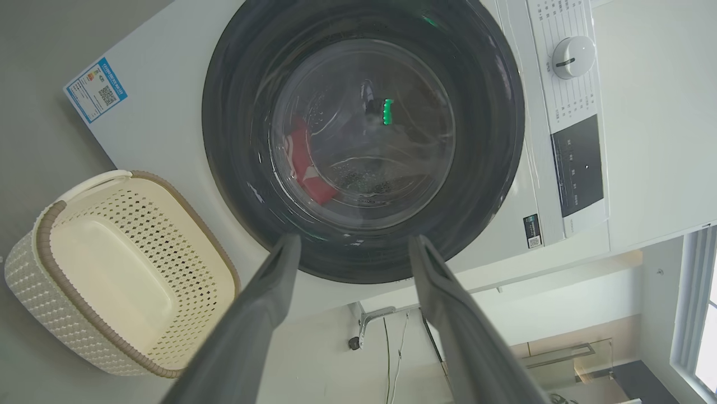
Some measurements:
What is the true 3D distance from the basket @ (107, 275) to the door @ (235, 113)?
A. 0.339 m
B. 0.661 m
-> A. 0.339 m
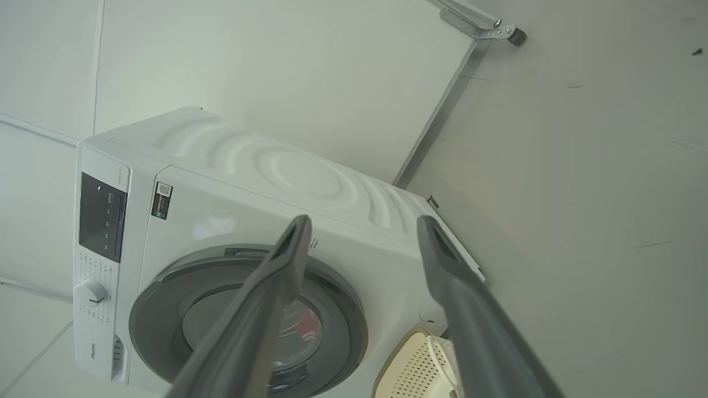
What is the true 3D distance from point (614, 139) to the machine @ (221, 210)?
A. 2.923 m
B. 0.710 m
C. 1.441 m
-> B. 0.710 m
